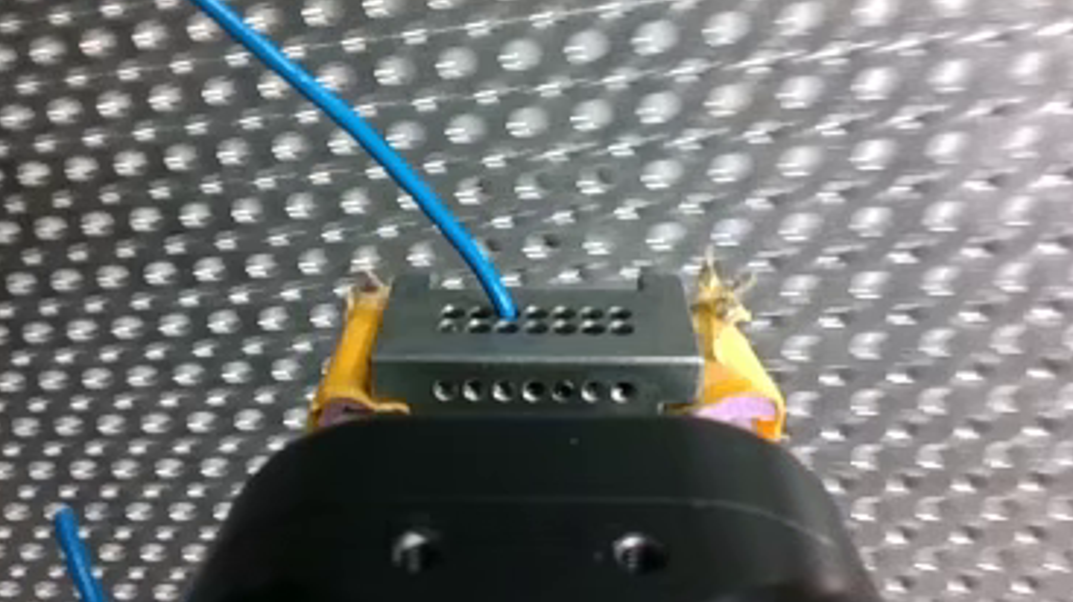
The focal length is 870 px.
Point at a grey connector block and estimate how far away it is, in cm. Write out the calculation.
Location: (597, 349)
Opposite edges: (375, 343), (697, 343)
Span in the image = 697 - 375 = 322 px
Physical span: about 4.3 cm
Depth = focal length * physical span / span in the image = 870 * 4.3 / 322 = 11.6 cm
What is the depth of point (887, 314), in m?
0.27
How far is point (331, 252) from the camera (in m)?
0.30
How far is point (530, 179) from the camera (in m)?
0.28
